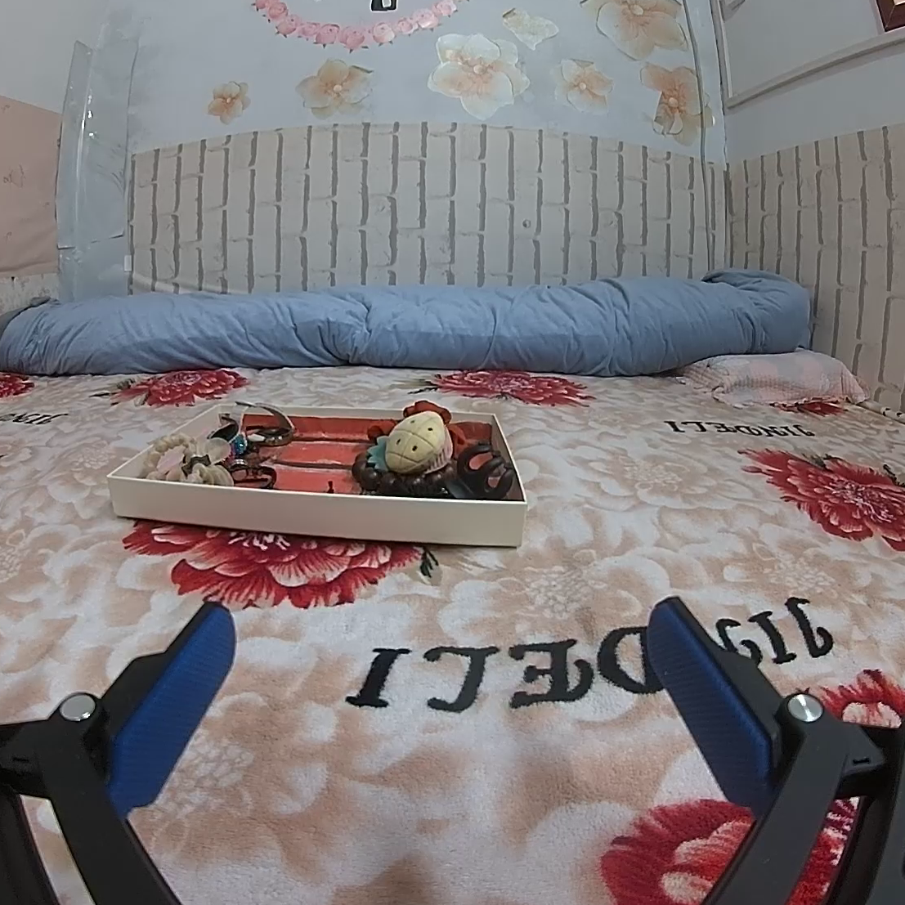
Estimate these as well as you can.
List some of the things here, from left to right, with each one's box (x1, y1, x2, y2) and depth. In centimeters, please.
white shallow box: [108, 403, 527, 547], 34.8 cm
beige scrunchie: [142, 434, 234, 486], 45.6 cm
pink pillow: [674, 349, 868, 405], 82.2 cm

